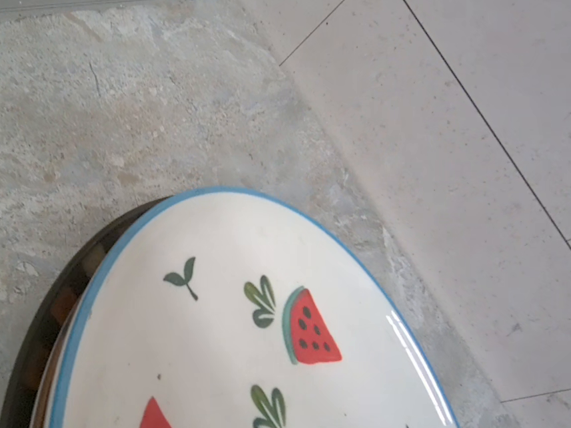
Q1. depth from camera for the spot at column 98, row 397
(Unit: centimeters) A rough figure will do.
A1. 10 cm

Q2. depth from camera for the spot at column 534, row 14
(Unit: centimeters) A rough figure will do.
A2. 35 cm

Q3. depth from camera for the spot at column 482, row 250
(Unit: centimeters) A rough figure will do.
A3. 40 cm

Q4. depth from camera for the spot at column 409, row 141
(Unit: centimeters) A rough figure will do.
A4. 39 cm

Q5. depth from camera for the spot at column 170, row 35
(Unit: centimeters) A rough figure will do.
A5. 28 cm

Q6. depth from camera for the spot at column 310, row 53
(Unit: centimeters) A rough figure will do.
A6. 40 cm

